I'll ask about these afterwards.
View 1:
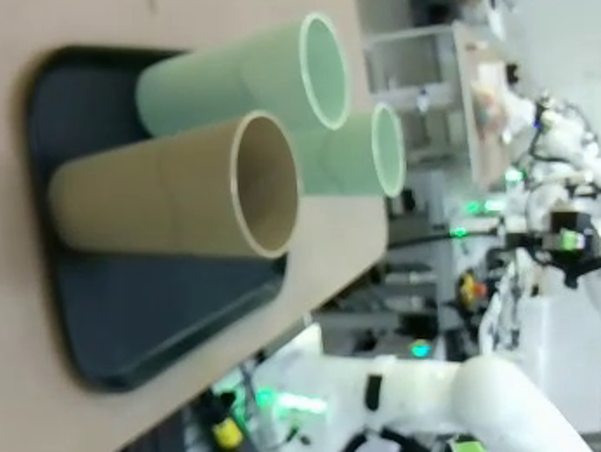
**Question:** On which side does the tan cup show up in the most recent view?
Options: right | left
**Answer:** left

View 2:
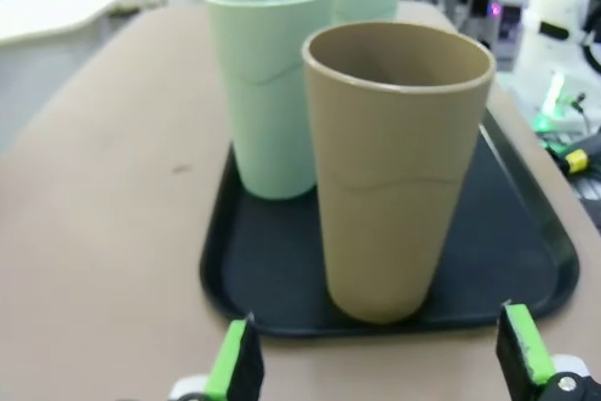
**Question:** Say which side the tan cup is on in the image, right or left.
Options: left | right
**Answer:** right

